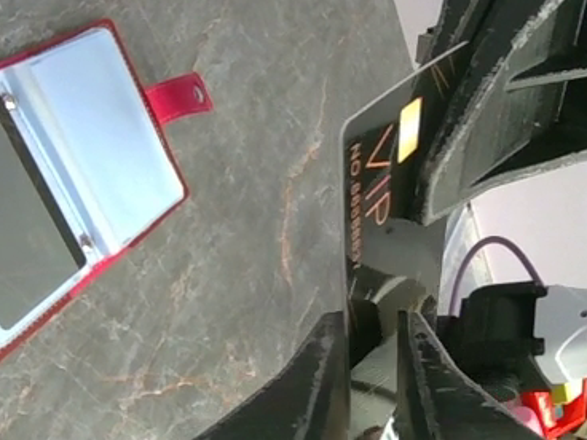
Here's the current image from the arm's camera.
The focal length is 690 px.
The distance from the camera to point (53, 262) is 31.9 centimeters.
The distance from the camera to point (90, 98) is 34.4 centimeters.
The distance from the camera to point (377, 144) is 14.1 centimeters.
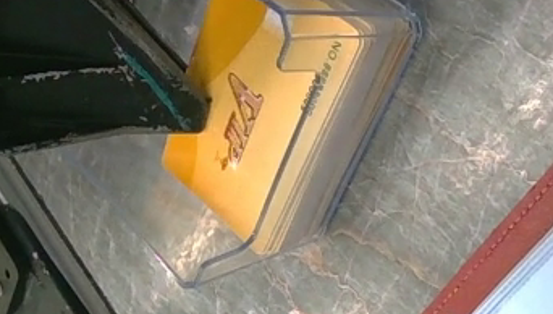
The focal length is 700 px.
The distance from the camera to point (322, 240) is 26.1 centimeters.
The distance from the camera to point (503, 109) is 20.5 centimeters.
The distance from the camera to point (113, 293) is 37.1 centimeters.
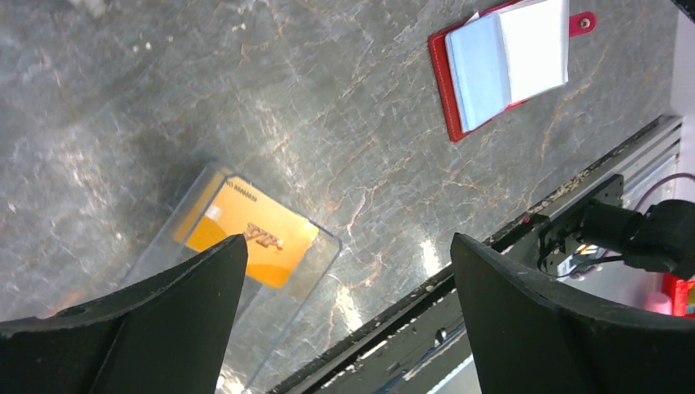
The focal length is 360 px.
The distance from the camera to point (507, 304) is 9.7 centimeters.
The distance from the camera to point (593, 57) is 45.0 centimeters.
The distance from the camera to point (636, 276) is 68.2 centimeters.
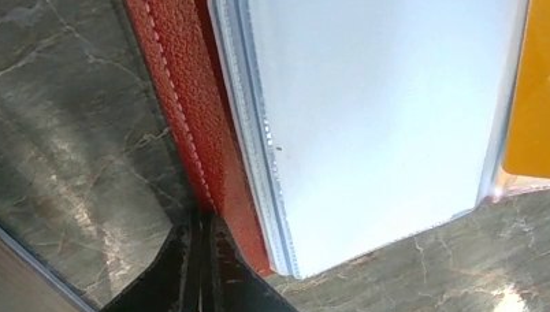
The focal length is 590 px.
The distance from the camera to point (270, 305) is 8.9 centimeters.
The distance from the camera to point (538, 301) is 26.1 centimeters.
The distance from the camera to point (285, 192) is 13.4 centimeters.
